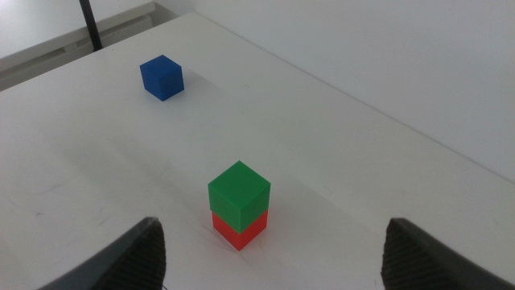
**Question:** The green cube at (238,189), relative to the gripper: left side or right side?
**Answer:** Left

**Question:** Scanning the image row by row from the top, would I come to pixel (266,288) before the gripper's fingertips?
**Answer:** No

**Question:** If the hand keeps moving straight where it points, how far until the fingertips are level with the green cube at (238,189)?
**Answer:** 0.26 m

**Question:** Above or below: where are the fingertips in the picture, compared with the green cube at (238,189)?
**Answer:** Below

